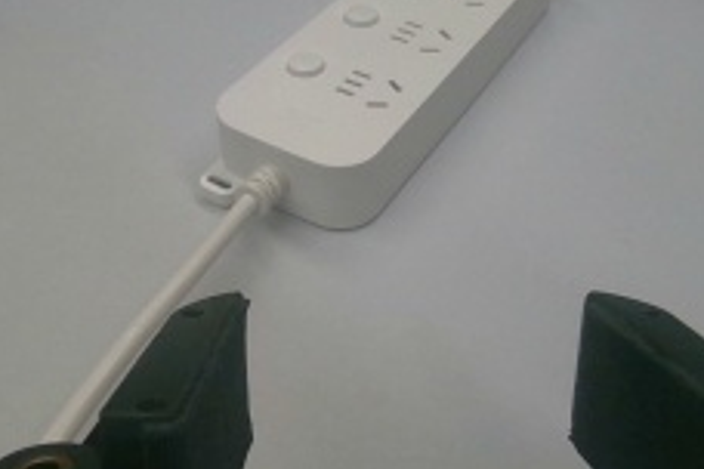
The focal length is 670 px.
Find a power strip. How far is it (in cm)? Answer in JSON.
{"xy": [338, 115], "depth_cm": 24.3}
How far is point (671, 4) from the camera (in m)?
0.355
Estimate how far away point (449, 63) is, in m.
0.263
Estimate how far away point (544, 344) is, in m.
0.221
